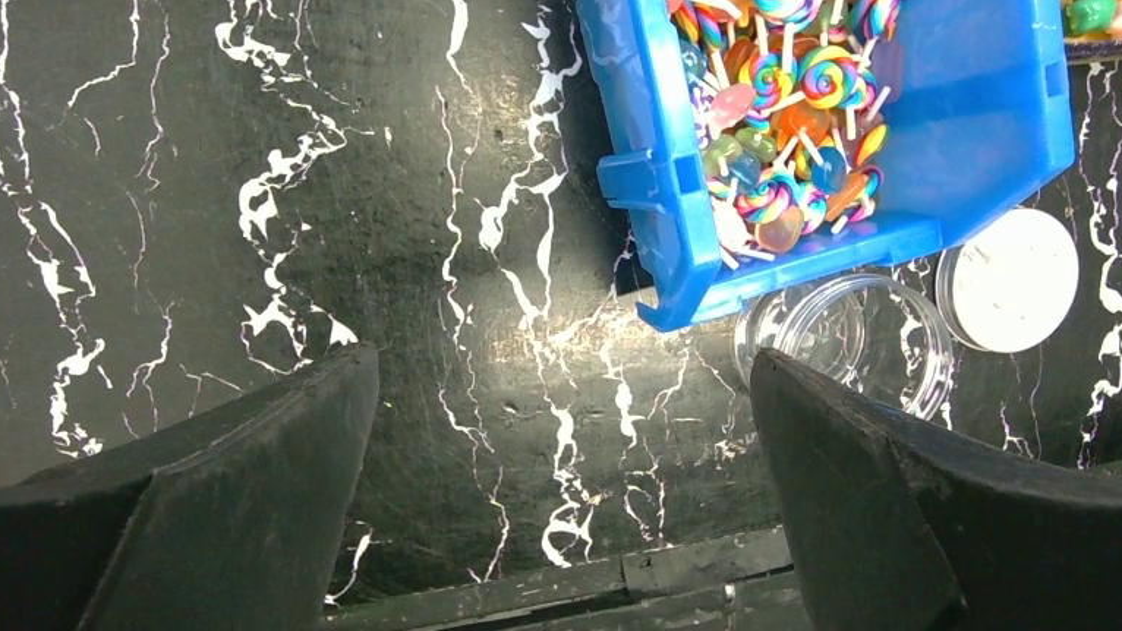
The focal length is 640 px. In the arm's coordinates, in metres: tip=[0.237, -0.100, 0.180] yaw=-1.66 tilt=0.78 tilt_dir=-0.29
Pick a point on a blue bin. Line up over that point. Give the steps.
Blue bin: pixel (982, 132)
Spot straight below the gripper: (502, 282)
Offset right in the picture ≈ 0.185 m
Offset up in the picture ≈ 0.068 m
Picture right, in the arm's axes = (cos(yaw), sin(yaw)) = (cos(-1.66), sin(-1.66)) = (-0.089, -0.996)
Picture up, in the arm's axes = (-sin(yaw), cos(yaw)) = (0.996, -0.089)
Move = offset right * picture right + offset up * picture up = 0.185 * (-0.089, -0.996) + 0.068 * (0.996, -0.089) = (0.051, -0.190) m
New position = tip + move = (0.237, -0.100) + (0.051, -0.190) = (0.288, -0.290) m
Distance to move = sqrt(0.051^2 + (-0.190)^2) = 0.197 m
Lined up already (within 0.02 m)? 0.197 >= 0.02, so no
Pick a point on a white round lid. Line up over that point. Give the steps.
White round lid: pixel (1015, 273)
Spot straight below the gripper: (502, 282)
Offset right in the picture ≈ 0.285 m
Offset up in the picture ≈ 0.002 m
Picture right, in the arm's axes = (cos(yaw), sin(yaw)) = (cos(-1.66), sin(-1.66)) = (-0.089, -0.996)
Picture up, in the arm's axes = (-sin(yaw), cos(yaw)) = (0.996, -0.089)
Move = offset right * picture right + offset up * picture up = 0.285 * (-0.089, -0.996) + 0.002 * (0.996, -0.089) = (-0.023, -0.284) m
New position = tip + move = (0.237, -0.100) + (-0.023, -0.284) = (0.214, -0.384) m
Distance to move = sqrt((-0.023)^2 + (-0.284)^2) = 0.285 m
Lined up already (within 0.02 m)? 0.285 >= 0.02, so no
